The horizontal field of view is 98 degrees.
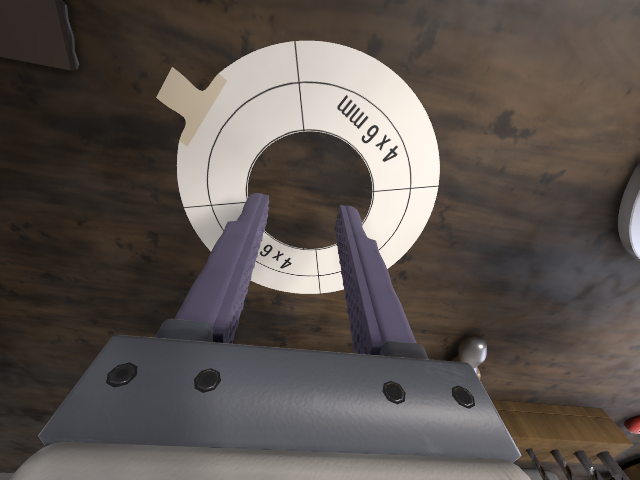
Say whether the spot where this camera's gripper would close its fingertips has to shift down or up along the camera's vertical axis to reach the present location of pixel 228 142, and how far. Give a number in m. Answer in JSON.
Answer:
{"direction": "up", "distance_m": 0.043}

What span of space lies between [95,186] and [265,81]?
0.131 meters

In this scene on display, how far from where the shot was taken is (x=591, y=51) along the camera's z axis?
0.154 m

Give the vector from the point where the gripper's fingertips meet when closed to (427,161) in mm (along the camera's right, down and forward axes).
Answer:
(80, -35, 15)

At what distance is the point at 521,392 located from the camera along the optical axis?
12.80 inches

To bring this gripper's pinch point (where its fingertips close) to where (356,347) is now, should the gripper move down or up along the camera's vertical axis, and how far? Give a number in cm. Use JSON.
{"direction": "down", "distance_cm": 5.3}

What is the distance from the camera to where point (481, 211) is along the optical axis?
20.2 centimetres

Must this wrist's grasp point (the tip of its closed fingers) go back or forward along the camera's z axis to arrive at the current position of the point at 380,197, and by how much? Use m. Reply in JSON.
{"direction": "forward", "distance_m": 0.027}

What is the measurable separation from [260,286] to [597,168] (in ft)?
0.836

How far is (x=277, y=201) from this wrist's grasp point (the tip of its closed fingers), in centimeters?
3.4

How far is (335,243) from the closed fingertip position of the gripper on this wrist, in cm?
5.3

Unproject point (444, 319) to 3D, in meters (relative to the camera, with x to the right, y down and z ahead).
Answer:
(0.115, 0.073, 0.258)

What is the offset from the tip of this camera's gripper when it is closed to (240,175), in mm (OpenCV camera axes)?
(-42, -26, 15)

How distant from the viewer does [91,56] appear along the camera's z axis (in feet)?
0.484

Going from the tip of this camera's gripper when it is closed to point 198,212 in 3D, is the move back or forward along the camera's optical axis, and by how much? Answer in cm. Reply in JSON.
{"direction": "forward", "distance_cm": 2.8}

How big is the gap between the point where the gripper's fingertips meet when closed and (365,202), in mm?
52

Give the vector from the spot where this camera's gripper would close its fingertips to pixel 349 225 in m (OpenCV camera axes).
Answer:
(0.025, 0.009, -0.024)

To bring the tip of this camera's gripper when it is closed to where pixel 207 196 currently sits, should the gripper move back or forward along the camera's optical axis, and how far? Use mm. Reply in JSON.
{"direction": "forward", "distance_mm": 22}

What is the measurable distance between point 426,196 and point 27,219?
10.90 inches

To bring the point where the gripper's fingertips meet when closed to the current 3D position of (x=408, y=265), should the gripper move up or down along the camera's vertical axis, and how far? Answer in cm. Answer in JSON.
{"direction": "down", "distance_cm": 3.7}
